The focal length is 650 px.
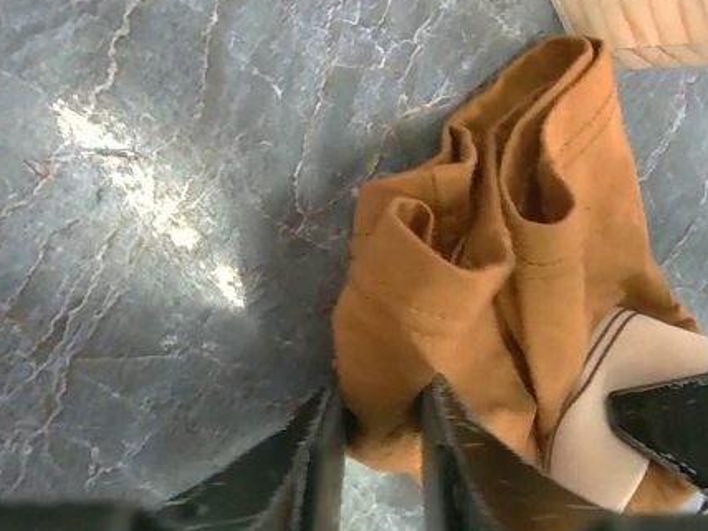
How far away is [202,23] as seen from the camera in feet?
0.40

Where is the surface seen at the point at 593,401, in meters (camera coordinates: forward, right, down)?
(0.185, 0.070, 0.040)

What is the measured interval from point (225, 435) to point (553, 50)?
0.12 m

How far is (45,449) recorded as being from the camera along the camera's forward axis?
0.380 ft

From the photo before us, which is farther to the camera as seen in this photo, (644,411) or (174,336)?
(644,411)

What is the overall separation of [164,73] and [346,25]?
4.1 centimetres

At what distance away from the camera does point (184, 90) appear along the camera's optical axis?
0.12m

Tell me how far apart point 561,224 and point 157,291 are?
9.1 centimetres

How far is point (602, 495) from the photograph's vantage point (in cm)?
17.7

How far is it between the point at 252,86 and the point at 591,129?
9.1 centimetres

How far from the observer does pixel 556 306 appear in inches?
6.36

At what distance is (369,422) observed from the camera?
0.469 ft

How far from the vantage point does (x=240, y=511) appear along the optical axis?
74mm

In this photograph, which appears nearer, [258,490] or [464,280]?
[258,490]

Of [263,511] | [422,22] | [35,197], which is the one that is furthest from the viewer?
[422,22]

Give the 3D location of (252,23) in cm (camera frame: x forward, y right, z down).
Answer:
(12.6, -1.9, -4.5)

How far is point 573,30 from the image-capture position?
0.578 ft
